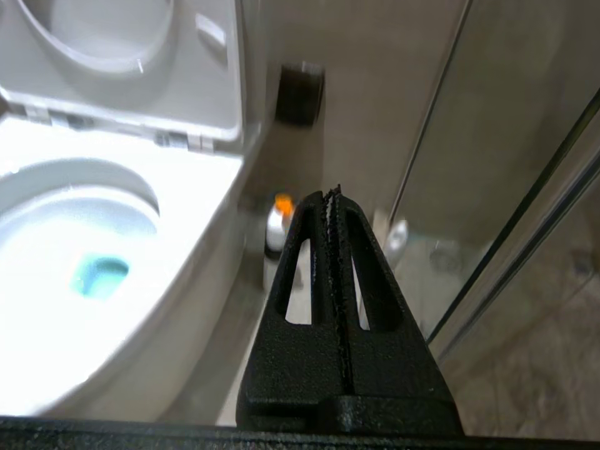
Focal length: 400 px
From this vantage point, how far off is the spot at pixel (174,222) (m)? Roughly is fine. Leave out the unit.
0.53
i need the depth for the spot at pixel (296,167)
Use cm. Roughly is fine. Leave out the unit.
102
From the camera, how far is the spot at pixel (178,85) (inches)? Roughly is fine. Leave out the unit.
22
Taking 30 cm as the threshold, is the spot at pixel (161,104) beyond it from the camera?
yes
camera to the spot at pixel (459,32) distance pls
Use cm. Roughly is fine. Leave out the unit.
72
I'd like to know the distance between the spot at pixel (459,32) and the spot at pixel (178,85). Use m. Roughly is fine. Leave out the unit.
0.50
